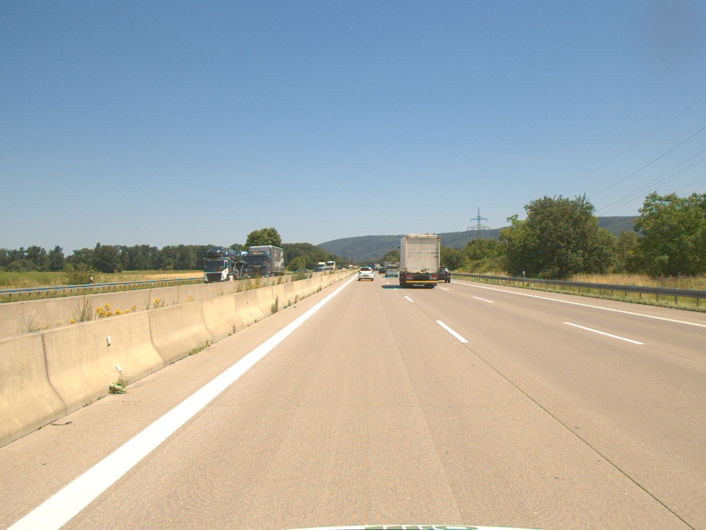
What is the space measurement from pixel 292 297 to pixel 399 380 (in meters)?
20.8

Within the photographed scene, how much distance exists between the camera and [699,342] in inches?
591

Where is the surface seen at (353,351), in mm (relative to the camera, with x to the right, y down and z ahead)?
(17, 1505, 13014)

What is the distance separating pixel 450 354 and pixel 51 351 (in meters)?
7.08

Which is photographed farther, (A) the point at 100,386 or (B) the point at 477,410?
(A) the point at 100,386

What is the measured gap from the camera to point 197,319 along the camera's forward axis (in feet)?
45.2

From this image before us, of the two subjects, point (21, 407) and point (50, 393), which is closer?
point (21, 407)

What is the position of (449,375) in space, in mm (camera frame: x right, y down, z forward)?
(1393, 1520, 10235)

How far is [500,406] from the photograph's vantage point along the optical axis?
787 centimetres

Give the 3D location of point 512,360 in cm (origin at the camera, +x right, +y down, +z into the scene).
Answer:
(268, 153, 1181)

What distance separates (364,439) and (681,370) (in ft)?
21.5

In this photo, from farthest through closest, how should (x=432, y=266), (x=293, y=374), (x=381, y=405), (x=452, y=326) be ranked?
(x=432, y=266)
(x=452, y=326)
(x=293, y=374)
(x=381, y=405)

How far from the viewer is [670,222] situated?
195 feet

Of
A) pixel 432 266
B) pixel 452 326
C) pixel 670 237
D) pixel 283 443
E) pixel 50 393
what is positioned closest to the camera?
pixel 283 443

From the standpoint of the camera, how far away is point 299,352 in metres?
12.9

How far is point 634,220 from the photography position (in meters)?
62.1

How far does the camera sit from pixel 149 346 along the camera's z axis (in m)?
10.7

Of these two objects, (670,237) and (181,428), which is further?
(670,237)

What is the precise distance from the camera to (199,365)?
11.1 meters

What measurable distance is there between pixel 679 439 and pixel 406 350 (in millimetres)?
7246

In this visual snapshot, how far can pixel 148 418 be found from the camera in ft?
24.0

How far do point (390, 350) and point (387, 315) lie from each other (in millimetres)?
9911

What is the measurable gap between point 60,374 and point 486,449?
4.55 meters
